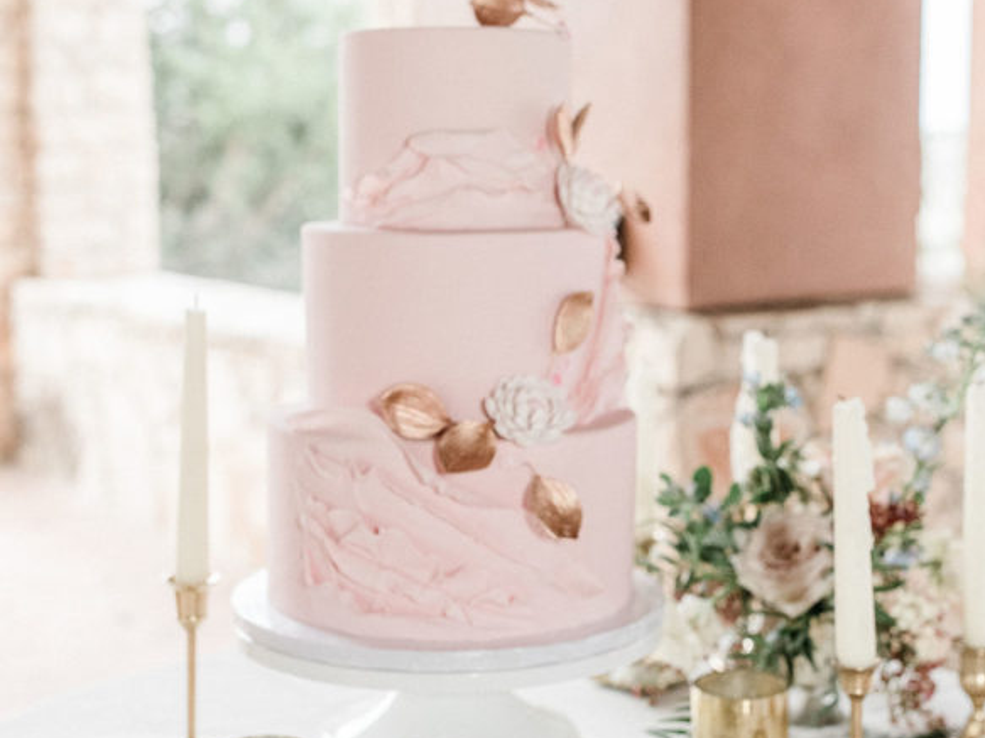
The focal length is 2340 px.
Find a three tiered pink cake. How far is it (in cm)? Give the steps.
Location: (457, 362)
Edges: (451, 645), (467, 32)
Size in pixels = √((467 − 451)² + (645 − 32)²) = 613 px
Actual size ≈ 39.7 cm
Distance = focal length × actual size ÷ size in pixels = 2340 × 39.7 ÷ 613 = 151.5 cm
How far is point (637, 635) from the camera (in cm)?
152.8
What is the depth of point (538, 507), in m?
1.484
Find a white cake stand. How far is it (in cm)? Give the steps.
Location: (448, 700)
Edges: (249, 652), (647, 652)
Size in pixels = 647 − 249 = 398 px
Actual size ≈ 25.9 cm
Distance = focal length × actual size ÷ size in pixels = 2340 × 25.9 ÷ 398 = 152.3 cm
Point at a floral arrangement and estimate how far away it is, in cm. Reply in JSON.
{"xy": [788, 541], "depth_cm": 152.9}
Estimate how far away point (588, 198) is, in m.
1.540
